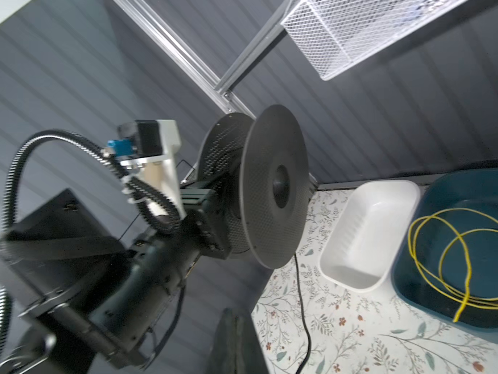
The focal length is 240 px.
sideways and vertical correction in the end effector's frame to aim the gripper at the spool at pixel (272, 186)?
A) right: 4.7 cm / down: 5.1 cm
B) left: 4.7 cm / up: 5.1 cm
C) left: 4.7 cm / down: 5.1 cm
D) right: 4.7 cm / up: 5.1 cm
A
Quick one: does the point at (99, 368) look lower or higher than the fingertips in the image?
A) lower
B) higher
A
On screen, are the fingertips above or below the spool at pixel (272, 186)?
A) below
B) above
A
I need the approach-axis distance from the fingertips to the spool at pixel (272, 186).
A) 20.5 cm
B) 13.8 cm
A
